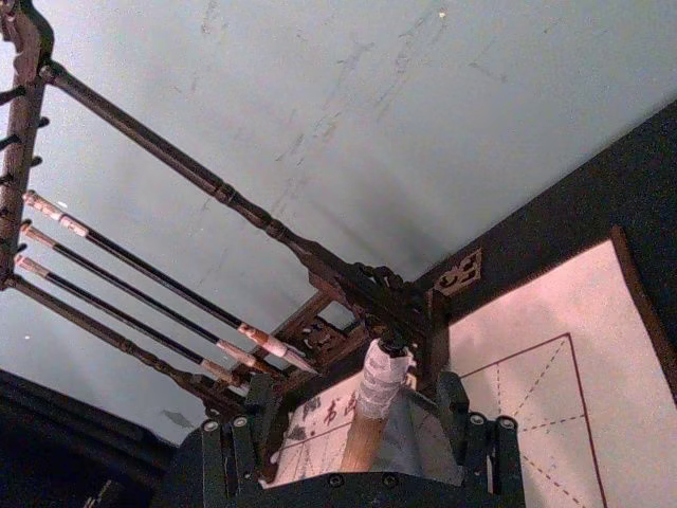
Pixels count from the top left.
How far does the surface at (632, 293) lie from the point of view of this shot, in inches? Approximately 8.4 in.
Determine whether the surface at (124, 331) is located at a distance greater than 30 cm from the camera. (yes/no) Yes.
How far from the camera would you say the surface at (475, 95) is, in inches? Approximately 11.9 in.
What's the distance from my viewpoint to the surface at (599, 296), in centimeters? Approximately 23.2 cm.
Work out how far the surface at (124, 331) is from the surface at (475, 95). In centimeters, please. Approximately 60.1 cm.
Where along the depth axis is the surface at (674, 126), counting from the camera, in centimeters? Approximately 25.8 cm.
